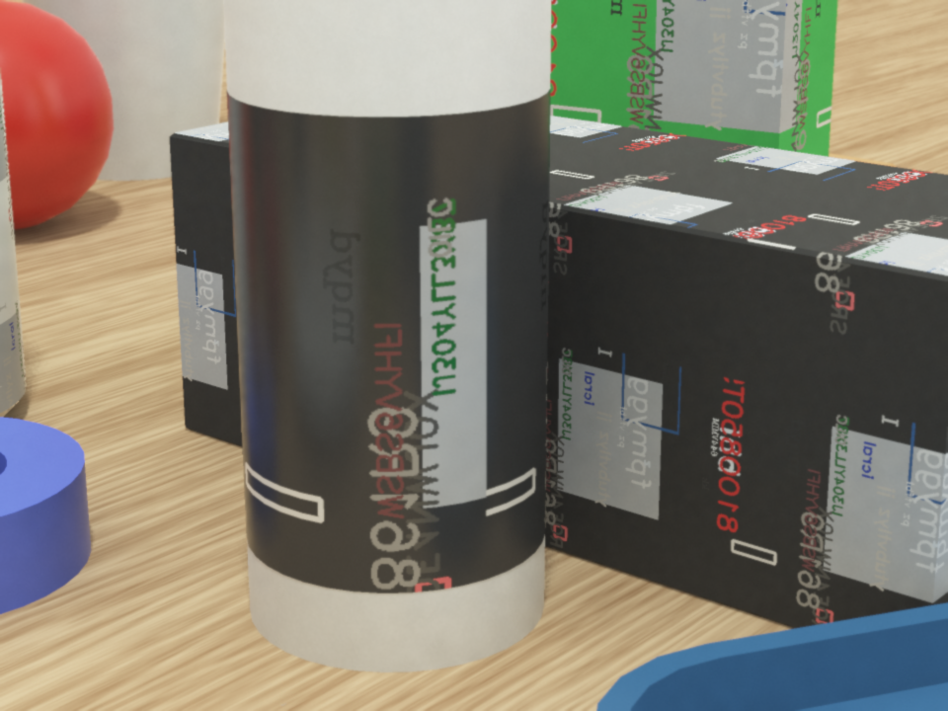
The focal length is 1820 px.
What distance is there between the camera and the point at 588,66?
1.587 feet

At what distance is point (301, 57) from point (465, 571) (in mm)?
91

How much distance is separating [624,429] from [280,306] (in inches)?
3.02

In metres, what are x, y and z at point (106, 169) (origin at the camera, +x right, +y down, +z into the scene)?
(-0.137, -0.069, 0.677)

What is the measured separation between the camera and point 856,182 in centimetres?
35.8

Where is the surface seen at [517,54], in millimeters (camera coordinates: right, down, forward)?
(7, -48, 292)

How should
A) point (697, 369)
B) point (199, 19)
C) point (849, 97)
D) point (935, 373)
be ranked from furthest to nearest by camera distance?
point (849, 97) > point (199, 19) > point (697, 369) > point (935, 373)

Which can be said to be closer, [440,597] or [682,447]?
[440,597]

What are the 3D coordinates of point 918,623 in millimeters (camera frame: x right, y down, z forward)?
(73, 44, 299)

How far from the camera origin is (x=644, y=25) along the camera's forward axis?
472mm

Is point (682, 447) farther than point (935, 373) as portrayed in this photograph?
Yes

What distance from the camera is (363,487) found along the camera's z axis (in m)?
0.304

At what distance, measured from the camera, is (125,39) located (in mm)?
657

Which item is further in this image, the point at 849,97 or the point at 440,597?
the point at 849,97

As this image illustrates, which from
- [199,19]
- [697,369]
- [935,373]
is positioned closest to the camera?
[935,373]

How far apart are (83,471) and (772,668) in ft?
0.465

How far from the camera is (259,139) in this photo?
0.966 feet

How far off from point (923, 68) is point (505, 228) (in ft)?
2.196

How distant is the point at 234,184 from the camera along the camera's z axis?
12.05 inches

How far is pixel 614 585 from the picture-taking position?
0.347m

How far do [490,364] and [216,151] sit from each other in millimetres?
120

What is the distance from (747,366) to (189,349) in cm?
15.0

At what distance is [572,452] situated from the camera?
0.353 m
